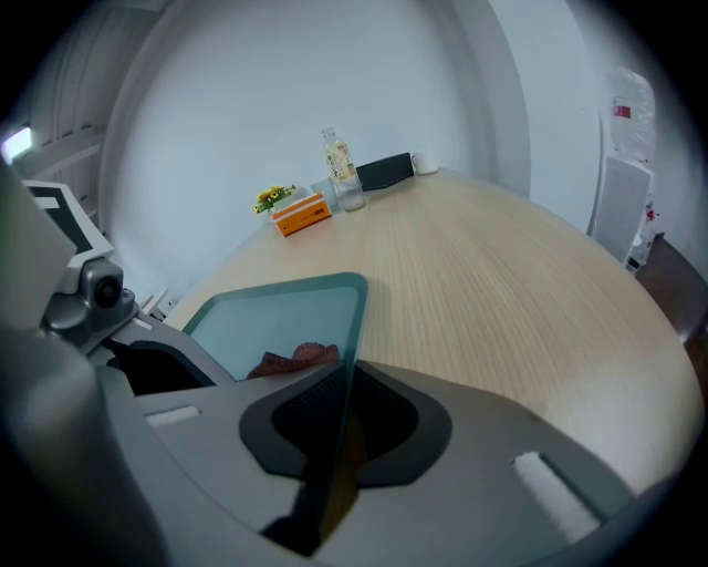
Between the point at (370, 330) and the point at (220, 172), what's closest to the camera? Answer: point at (370, 330)
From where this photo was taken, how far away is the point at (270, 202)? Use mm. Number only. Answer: 705
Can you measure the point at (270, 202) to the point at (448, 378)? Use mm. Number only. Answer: 884
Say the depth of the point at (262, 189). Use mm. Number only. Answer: 816
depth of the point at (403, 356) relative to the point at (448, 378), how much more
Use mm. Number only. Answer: 22
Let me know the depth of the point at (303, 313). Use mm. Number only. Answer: 178
